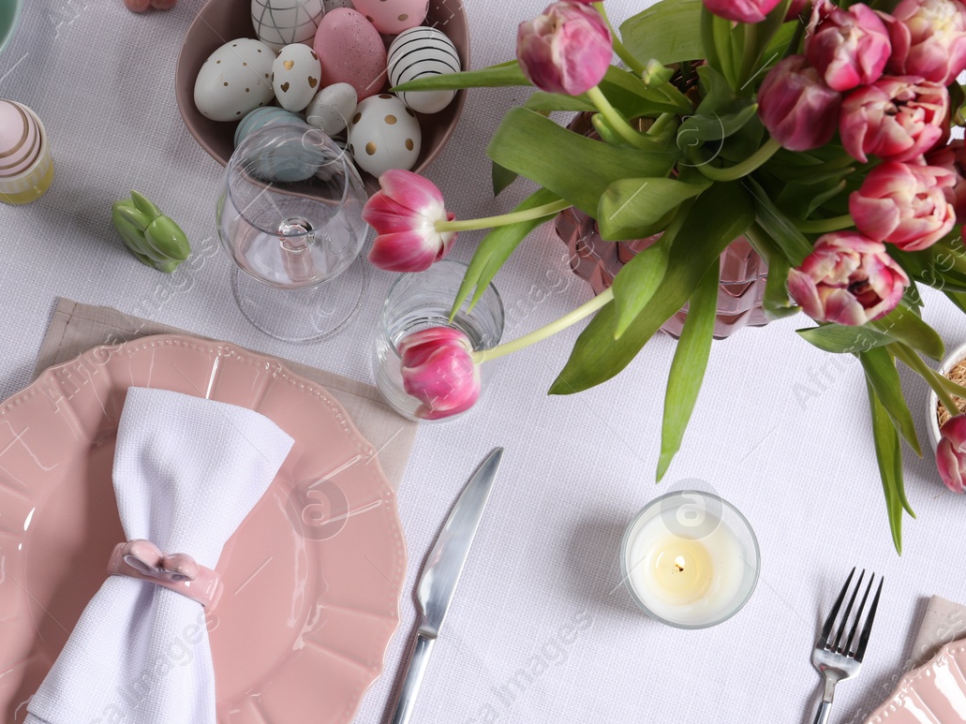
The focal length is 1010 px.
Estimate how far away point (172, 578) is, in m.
0.723
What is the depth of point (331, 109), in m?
0.752
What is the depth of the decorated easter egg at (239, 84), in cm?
76.4
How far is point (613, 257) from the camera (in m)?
0.669
